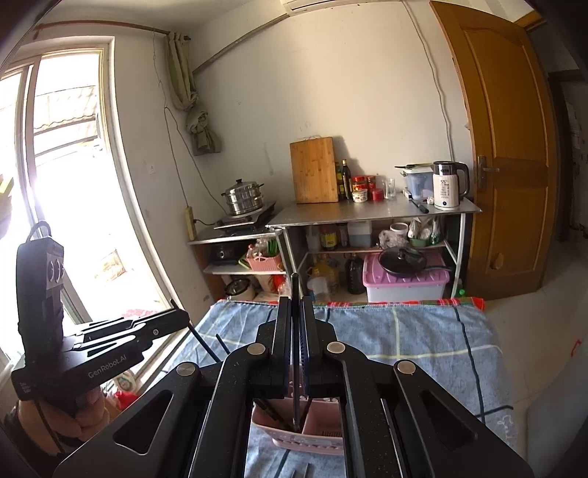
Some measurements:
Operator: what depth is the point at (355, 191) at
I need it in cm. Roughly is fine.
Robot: 139 centimetres
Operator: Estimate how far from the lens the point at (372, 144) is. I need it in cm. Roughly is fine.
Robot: 132 centimetres
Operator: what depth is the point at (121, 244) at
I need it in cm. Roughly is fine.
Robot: 297 centimetres
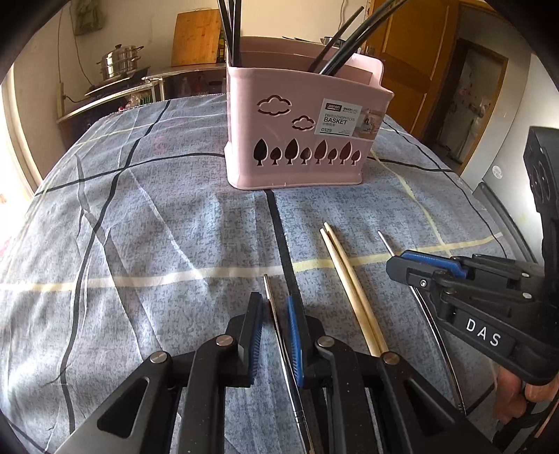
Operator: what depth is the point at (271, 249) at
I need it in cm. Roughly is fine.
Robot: 15 centimetres
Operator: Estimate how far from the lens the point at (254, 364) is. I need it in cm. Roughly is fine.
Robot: 7 centimetres
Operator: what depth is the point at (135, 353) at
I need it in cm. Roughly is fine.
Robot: 9 centimetres
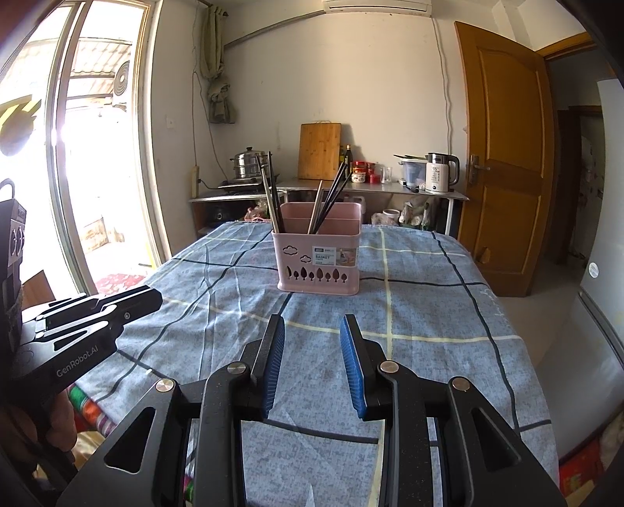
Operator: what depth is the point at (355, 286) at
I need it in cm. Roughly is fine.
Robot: 42 centimetres
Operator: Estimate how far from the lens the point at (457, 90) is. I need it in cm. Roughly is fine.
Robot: 119 centimetres
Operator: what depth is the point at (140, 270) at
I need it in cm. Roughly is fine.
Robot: 200 centimetres
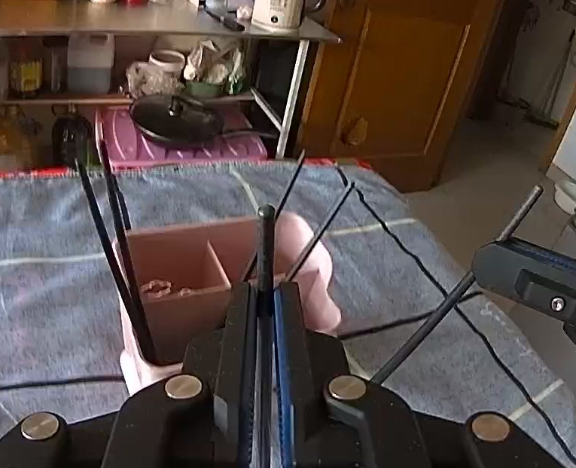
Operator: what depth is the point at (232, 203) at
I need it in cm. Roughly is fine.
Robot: 59 centimetres
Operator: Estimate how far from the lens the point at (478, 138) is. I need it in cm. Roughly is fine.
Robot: 291 centimetres
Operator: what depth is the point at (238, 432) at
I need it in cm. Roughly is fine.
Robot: 8 centimetres
